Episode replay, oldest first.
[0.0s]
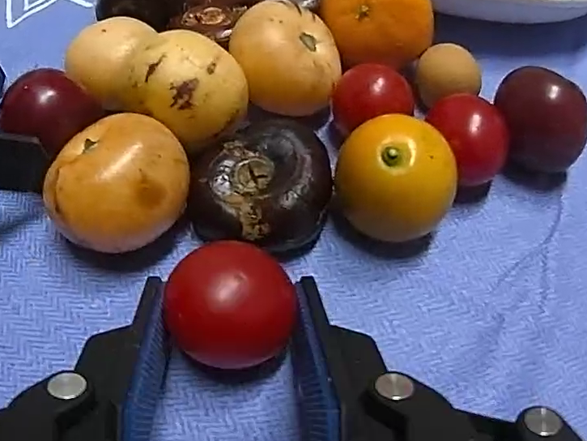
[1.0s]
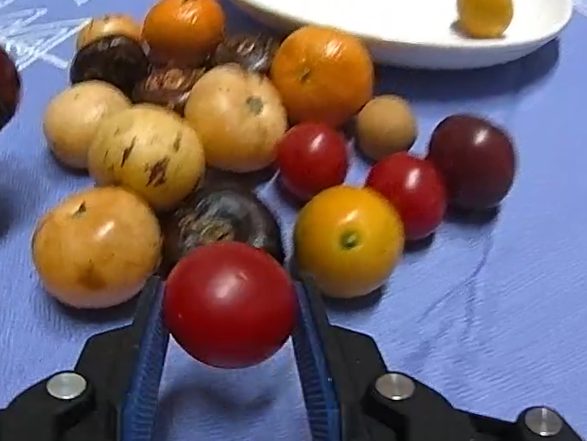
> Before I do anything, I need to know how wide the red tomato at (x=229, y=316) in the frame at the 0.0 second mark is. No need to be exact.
1 inch
